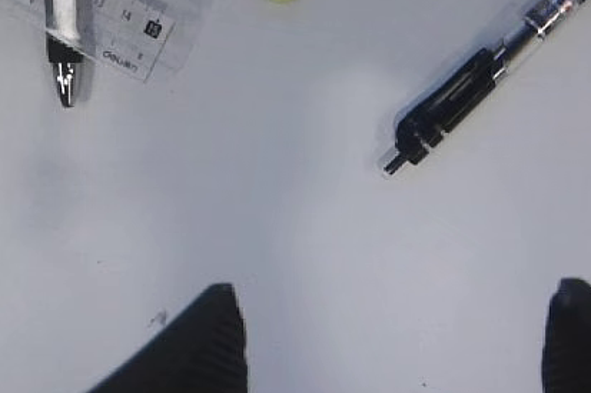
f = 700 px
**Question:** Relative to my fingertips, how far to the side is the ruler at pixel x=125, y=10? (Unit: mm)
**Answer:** 89 millimeters left

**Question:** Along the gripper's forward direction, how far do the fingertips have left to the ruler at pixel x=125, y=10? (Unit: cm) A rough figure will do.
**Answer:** ~15 centimeters

